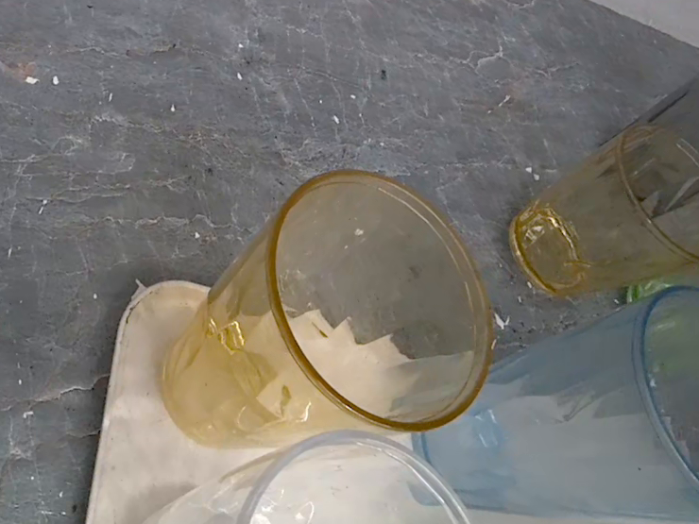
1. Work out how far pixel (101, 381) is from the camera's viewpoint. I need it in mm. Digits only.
293
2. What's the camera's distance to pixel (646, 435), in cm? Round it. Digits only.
27
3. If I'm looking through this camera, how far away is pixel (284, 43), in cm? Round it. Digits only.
45
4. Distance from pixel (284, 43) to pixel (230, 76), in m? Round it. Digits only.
0.06
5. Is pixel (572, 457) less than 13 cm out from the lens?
nope
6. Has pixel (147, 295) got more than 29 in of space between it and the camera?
nope
